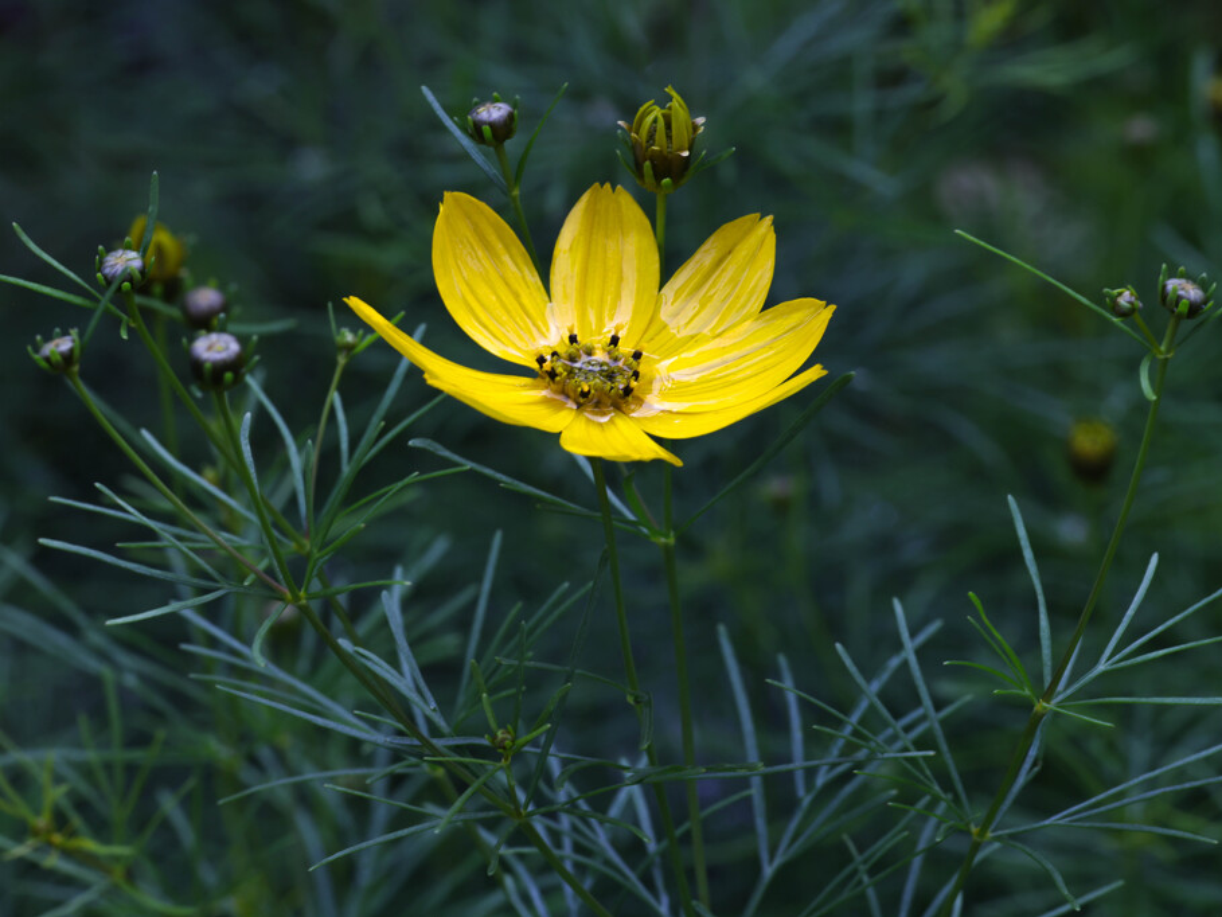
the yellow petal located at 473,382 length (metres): 0.025
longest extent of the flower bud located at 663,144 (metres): 0.010
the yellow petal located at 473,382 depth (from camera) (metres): 0.183
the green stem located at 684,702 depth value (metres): 0.173
